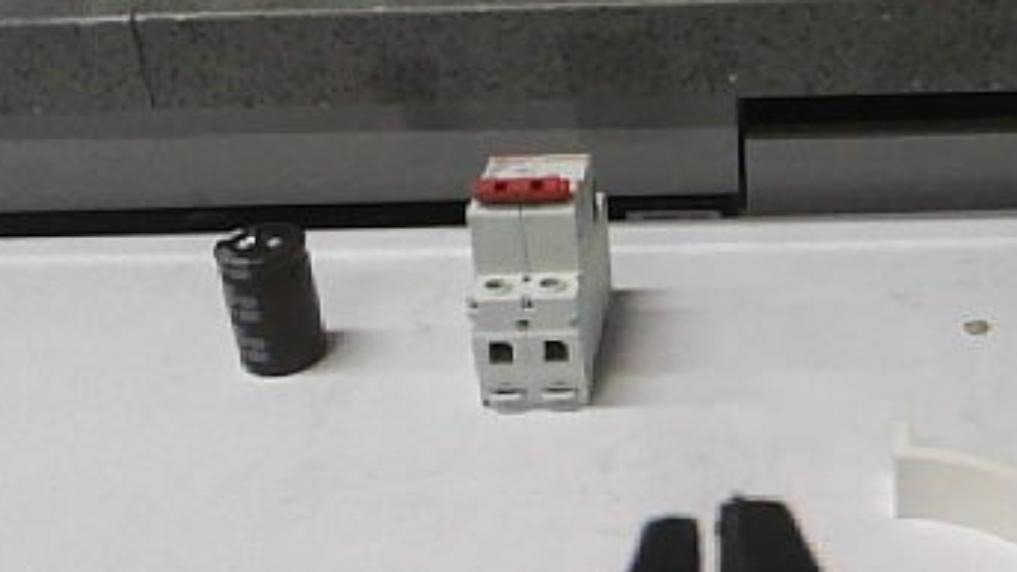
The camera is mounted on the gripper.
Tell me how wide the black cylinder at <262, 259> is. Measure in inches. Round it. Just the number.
1
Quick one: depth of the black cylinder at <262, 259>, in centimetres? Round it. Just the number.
49
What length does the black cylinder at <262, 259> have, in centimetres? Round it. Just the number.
5
